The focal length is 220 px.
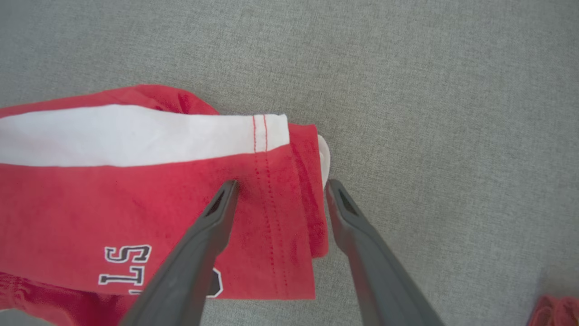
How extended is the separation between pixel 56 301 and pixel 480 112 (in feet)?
0.856

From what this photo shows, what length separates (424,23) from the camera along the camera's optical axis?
0.143m

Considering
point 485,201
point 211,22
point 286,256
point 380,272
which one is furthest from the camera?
point 211,22

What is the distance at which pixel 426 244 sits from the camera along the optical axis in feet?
0.425

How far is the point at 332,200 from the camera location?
9.4 cm

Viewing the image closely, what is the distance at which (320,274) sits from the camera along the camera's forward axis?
0.133 metres

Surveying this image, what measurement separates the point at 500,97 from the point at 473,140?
0.034 meters

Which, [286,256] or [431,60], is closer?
[286,256]

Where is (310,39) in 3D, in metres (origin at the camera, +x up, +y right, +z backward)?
(0.081, 0.015, -0.146)

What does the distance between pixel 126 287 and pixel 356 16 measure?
204 millimetres

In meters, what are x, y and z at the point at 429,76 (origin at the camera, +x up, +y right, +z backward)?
(0.054, 0.089, -0.138)

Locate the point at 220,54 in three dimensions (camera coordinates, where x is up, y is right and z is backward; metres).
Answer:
(0.073, -0.046, -0.149)

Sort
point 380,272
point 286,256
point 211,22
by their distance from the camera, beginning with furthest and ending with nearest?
point 211,22 > point 286,256 > point 380,272

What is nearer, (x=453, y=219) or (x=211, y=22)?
(x=453, y=219)

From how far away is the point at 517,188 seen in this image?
0.128 meters

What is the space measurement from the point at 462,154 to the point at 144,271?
0.601 ft

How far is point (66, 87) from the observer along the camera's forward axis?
0.156 meters

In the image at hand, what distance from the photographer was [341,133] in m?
0.137

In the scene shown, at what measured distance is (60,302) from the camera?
105 millimetres

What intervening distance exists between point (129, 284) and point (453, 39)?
23.3 centimetres

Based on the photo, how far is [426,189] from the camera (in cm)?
13.1

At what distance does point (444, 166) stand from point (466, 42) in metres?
0.085

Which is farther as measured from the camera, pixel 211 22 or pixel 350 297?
pixel 211 22
